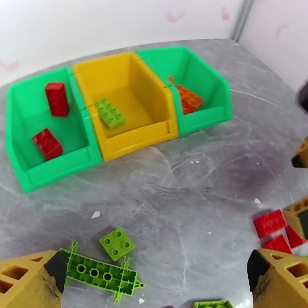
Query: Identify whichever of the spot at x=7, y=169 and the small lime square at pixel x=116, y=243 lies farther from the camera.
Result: That's the spot at x=7, y=169.
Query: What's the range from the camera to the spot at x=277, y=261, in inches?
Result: About 2.7 in.
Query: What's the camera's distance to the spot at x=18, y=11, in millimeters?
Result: 302 mm, roughly.
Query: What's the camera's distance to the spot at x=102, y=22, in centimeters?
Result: About 45.4 cm.
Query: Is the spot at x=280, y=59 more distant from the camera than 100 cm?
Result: no
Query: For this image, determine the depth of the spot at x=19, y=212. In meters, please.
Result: 0.250 m or so.
